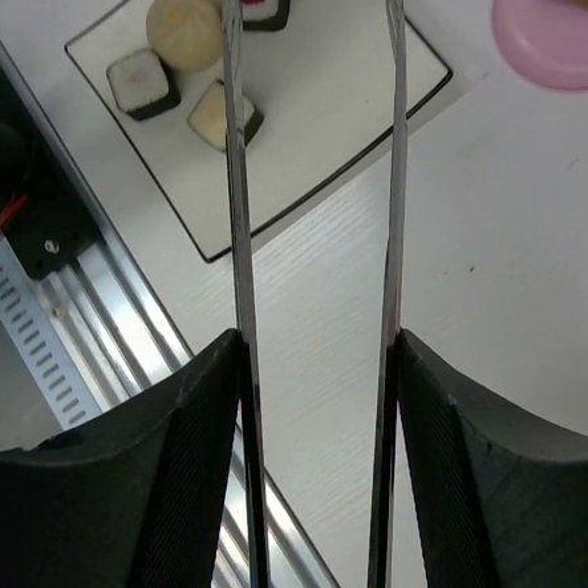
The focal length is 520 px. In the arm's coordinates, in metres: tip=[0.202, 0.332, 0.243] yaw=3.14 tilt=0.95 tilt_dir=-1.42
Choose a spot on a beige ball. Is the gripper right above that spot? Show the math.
Beige ball: pixel (182, 23)
Going straight down, the gripper lands at: (384, 322)
Gap right in the image: about -0.133 m
Gap up in the image: about 0.211 m
Image right, in the arm's axes = (cos(yaw), sin(yaw)) = (cos(3.14), sin(3.14)) = (-1.000, 0.002)
Image up, in the arm's axes = (-sin(yaw), cos(yaw)) = (-0.002, -1.000)
Move = gap right * image right + gap up * image up = -0.133 * (-1.000, 0.002) + 0.211 * (-0.002, -1.000) = (0.133, -0.211) m
Target = tip + move = (0.202, 0.332) + (0.133, -0.211) = (0.335, 0.121) m
Length of the move = sqrt(0.133^2 + (-0.211)^2) = 0.249 m
Lined up (within 0.02 m)? 0.249 >= 0.02, so no
